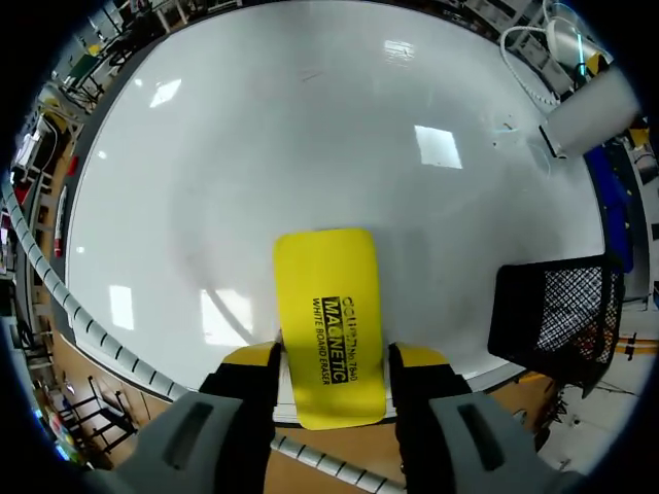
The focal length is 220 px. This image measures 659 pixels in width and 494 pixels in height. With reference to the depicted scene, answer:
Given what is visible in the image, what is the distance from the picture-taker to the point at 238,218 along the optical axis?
130mm

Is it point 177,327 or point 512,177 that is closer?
point 177,327

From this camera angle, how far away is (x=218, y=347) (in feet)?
0.391

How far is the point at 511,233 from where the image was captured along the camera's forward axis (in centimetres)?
13.9

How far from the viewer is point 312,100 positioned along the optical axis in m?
0.144

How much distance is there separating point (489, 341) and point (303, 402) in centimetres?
14.1

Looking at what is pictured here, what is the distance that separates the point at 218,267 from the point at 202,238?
24mm

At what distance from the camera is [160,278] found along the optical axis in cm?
12.2

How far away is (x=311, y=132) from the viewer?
0.140 m

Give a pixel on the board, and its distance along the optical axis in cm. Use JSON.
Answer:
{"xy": [309, 124], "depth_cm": 14.1}

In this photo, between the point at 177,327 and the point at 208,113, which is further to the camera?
the point at 208,113

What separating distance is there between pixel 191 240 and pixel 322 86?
162mm

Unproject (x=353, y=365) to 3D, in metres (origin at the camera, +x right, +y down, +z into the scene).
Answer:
(0.008, 0.051, 0.088)

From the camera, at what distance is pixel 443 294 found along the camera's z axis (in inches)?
5.13

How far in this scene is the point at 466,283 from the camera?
0.433 feet

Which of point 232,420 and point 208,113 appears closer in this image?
point 232,420

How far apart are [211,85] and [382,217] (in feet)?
0.702

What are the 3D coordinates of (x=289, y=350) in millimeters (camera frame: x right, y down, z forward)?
(-20, 44, 90)
